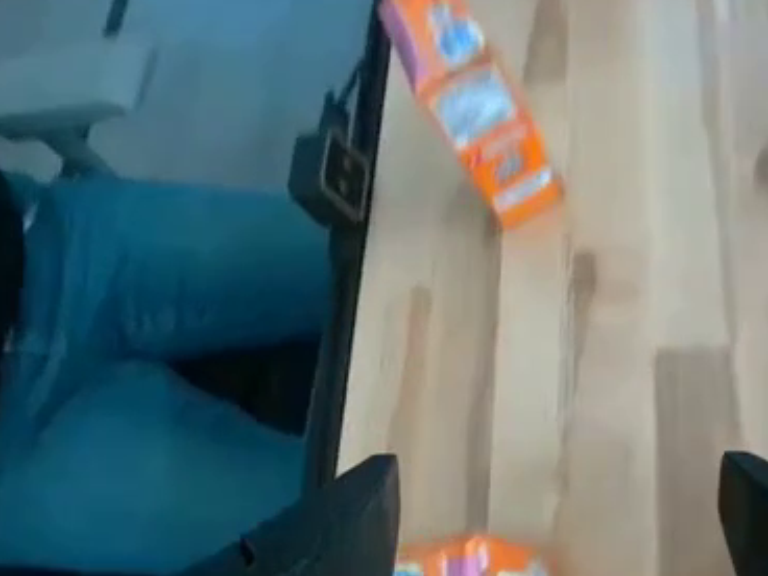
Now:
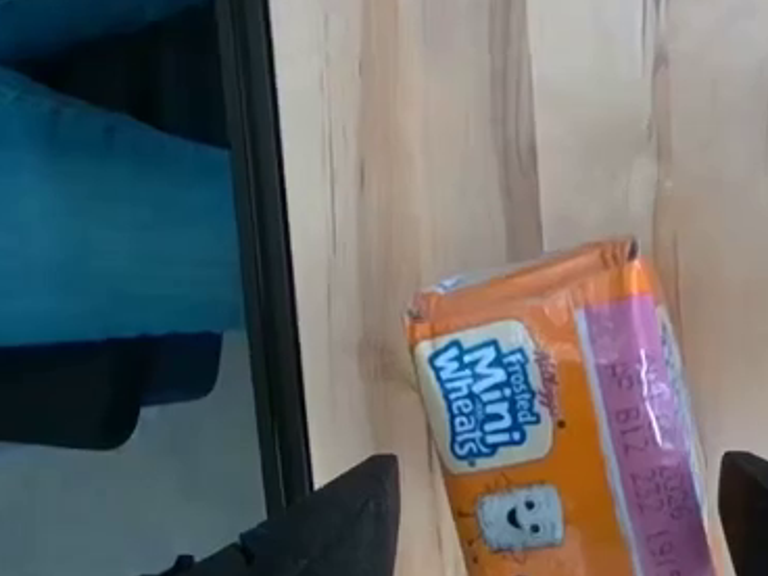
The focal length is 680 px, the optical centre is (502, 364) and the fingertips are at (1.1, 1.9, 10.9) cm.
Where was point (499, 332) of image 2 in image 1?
[411, 566]
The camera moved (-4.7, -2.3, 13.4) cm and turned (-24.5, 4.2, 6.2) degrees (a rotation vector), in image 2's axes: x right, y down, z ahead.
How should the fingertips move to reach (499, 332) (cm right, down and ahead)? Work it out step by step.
Same point in image 1: (411, 566)
Lens distortion: small
Corrected for the turn = (411, 566) rotated by (24.5, -4.2, -6.2) degrees = (369, 281)
Parallax in x = 369 - 499 = -130 px
Pixels from centre = 369 - 502 = -133 px
Depth = (focal length * move right - pixels from centre * move ahead) / parallax = (680 * (-4.7) - (-133) * 13.4) / (-130) = (-3196 - (-1782.2)) / (-130) = -1413.8 / (-130) = 10.9 cm
Right of the camera = (x - centre x) * depth / focal length = (499 - 502) * 10.9 / 680 = 0.0 cm
Down from the camera = (y - centre y) * depth / focal length = (332 - 364) * 10.9 / 680 = -0.5 cm
From the fingertips = (right, down, depth) - fingertips = (0.0, -0.5, 10.9) - (1.1, 1.9, 10.9) = (-1.1, -2.4, 0.0) cm
Between the fingers? no
